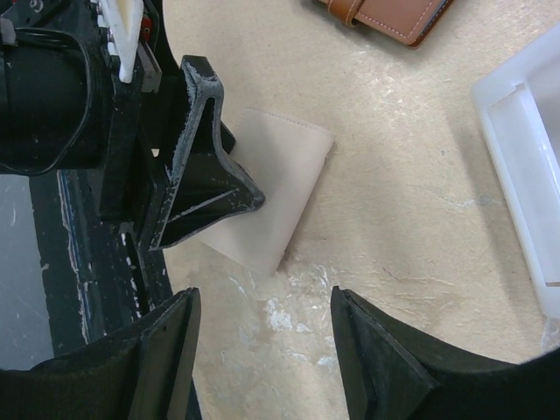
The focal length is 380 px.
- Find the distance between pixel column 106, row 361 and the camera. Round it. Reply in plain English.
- The depth of pixel column 106, row 361 is 7 centimetres.
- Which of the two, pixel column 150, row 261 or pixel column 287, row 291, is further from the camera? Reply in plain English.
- In terms of distance to the camera, between pixel column 150, row 261 and pixel column 287, row 291 the larger belongs to pixel column 150, row 261.
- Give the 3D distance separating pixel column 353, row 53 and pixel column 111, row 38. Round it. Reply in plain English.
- Measured in 3D, the distance from pixel column 353, row 53 to pixel column 111, row 38 is 17 centimetres.
